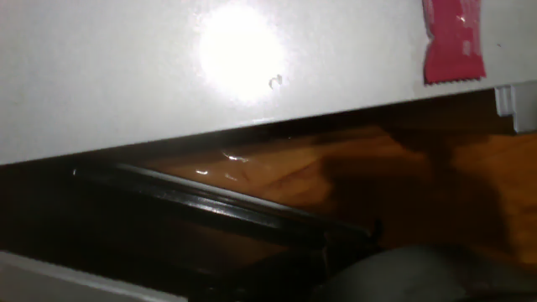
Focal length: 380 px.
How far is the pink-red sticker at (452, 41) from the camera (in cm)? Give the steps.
True size ~ 2.1 cm
Edges: (429, 42), (480, 41)
Size in pixels = sqrt((480 - 429)**2 + (42 - 41)**2) = 51 px
Distance from the camera = focal length * true size / size in pixels = 380 * 2.1 / 51 = 15.6 cm
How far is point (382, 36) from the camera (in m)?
0.17
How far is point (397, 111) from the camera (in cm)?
35.5
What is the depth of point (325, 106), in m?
0.18
